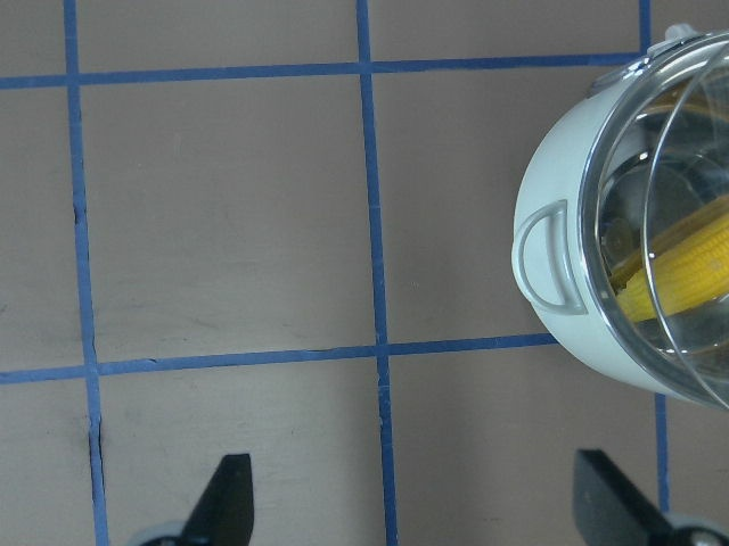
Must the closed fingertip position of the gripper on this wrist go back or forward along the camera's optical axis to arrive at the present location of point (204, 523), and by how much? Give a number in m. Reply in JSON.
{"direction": "back", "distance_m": 0.049}

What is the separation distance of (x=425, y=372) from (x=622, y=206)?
0.685ft

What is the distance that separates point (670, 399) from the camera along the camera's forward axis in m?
0.458

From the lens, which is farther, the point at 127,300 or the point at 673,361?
the point at 127,300

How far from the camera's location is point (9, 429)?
429mm

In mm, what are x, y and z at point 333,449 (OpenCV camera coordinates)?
(-31, 150, 443)

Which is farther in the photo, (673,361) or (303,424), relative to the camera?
(303,424)

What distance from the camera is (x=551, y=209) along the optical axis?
0.329 m

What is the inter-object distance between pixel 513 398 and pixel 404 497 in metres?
0.125

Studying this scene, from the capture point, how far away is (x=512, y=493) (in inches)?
17.74

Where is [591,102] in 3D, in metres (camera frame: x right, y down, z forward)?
(0.149, -0.114, 0.354)

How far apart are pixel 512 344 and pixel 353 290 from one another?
143 mm

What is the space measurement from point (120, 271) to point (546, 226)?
13.12 inches

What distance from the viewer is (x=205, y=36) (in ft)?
1.425

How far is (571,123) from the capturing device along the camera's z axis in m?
0.361

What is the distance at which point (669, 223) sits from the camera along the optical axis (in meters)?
0.420

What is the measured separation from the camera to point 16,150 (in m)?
0.427

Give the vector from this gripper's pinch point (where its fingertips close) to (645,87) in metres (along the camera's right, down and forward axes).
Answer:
(0.158, -0.173, 0.162)

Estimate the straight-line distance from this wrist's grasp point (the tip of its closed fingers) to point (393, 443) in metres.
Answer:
0.298

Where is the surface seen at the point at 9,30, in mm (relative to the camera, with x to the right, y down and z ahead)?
(-293, -198, 426)

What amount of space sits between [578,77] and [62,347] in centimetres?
48.8

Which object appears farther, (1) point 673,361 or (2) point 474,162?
(2) point 474,162

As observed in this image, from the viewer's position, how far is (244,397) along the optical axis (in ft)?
1.438

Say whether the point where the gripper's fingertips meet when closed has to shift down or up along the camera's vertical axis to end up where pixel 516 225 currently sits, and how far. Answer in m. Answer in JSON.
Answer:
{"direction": "up", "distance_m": 0.094}

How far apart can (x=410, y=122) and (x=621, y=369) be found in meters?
0.251
